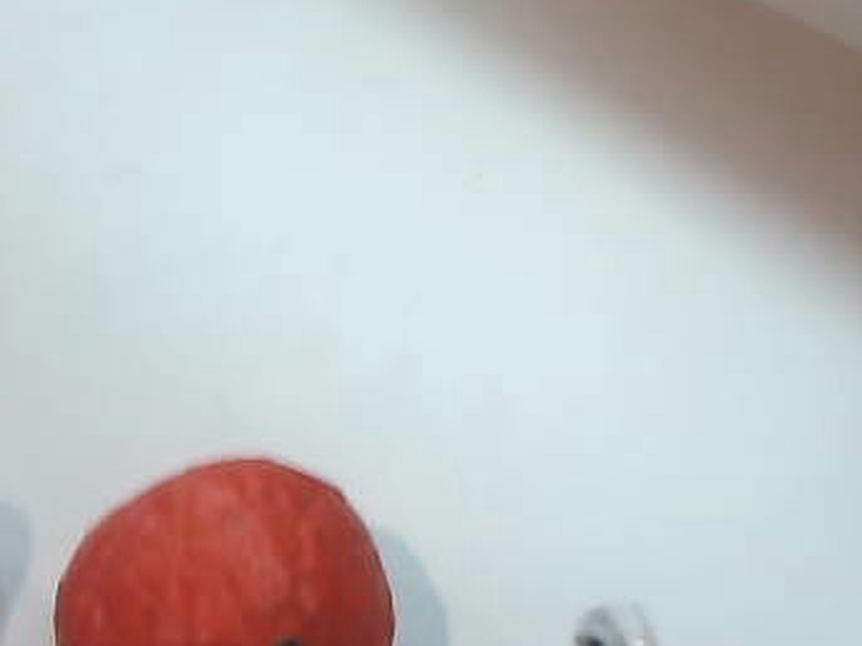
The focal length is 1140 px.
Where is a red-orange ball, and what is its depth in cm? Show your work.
Position in the image: (245, 554)
Edges: (55, 633), (387, 593)
Apparent size = √((387 - 55)² + (633 - 593)²) = 334 px
True size ≈ 7.0 cm
Depth = focal length × true size / apparent size = 1140 × 7.0 / 334 = 23.9 cm
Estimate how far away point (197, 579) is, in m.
0.241
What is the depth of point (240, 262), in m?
0.390
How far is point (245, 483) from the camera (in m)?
0.258
